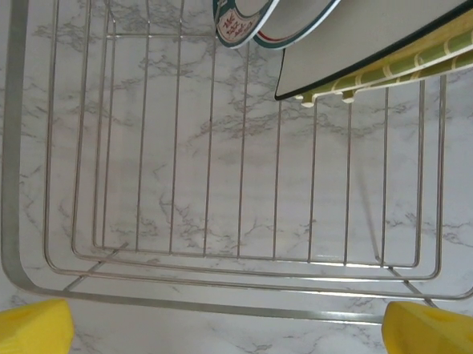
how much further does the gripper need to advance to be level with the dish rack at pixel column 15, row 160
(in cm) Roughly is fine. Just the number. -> 13
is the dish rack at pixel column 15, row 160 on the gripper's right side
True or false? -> False.
